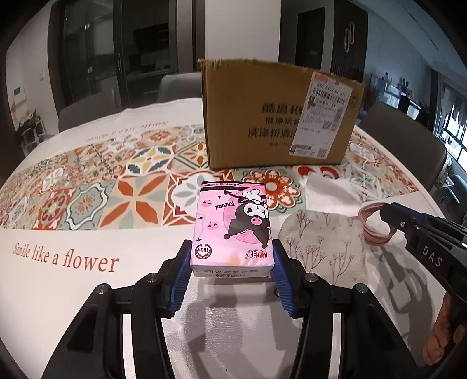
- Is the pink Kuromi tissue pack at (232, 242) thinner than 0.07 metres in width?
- Yes.
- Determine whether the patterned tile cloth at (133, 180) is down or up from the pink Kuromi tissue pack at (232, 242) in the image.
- Up.
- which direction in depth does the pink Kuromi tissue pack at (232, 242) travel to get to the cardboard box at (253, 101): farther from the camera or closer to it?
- Farther.
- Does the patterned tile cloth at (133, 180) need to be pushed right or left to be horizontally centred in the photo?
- Right.
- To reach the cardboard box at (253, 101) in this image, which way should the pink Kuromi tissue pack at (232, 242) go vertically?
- Up.
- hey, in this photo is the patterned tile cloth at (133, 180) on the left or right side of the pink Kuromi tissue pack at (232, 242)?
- Left.
